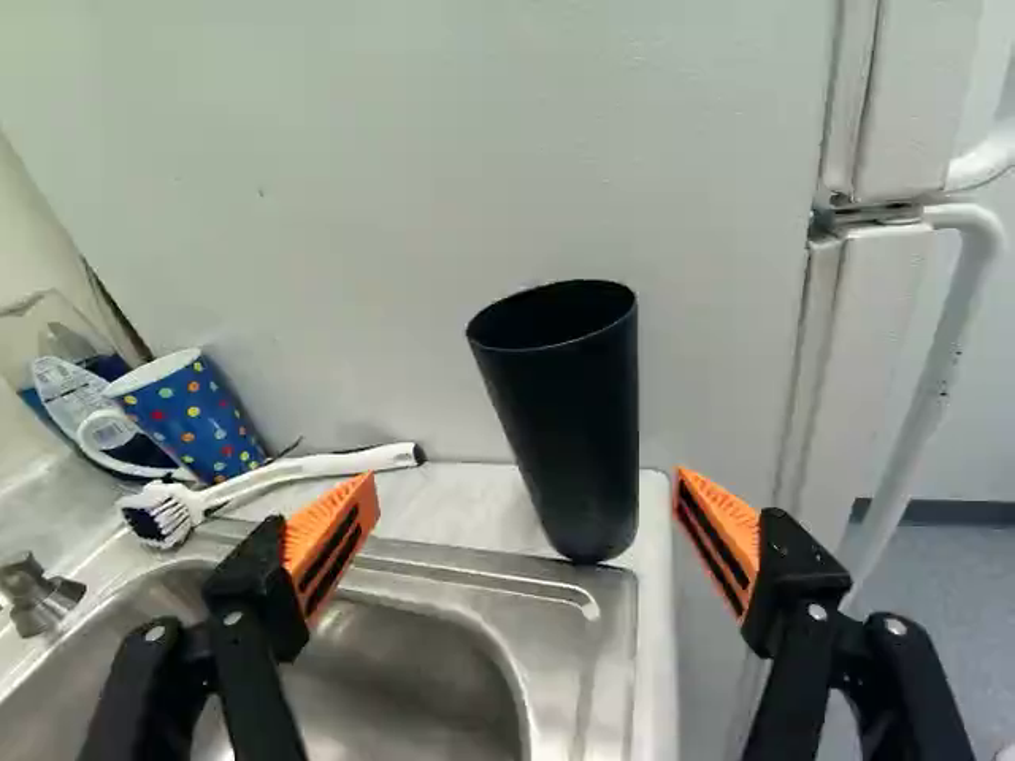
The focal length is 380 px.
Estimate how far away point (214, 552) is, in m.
0.342
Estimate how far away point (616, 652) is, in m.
0.208
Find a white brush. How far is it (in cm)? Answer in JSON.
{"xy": [164, 514], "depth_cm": 34.1}
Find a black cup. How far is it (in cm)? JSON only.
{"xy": [555, 347], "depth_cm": 15.8}
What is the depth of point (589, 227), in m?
0.229
